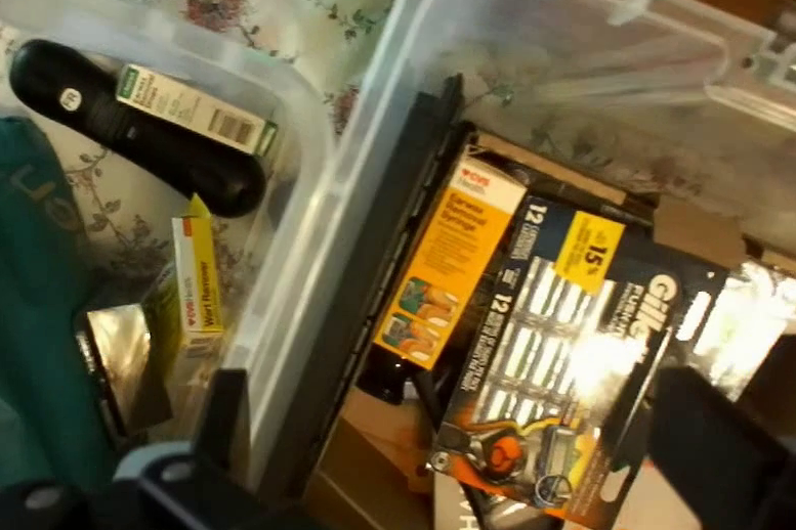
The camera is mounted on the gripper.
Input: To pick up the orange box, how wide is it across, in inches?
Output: 1.8 inches
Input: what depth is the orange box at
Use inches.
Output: 18.3 inches
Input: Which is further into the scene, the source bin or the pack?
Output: the pack
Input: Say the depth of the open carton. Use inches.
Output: 17.1 inches
